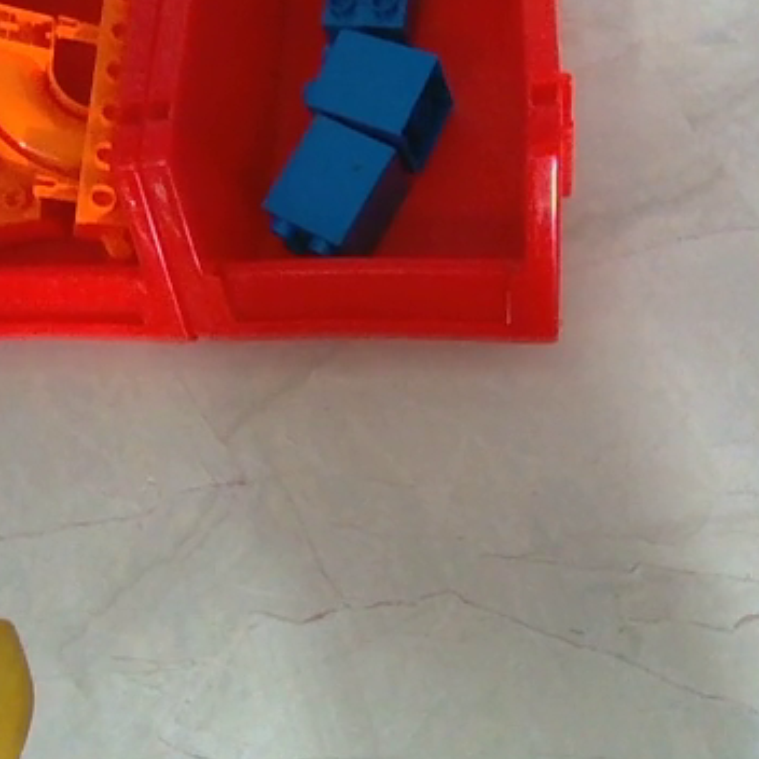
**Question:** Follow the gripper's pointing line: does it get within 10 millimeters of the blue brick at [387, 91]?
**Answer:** No

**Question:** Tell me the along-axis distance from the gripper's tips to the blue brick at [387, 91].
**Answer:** 0.226 meters

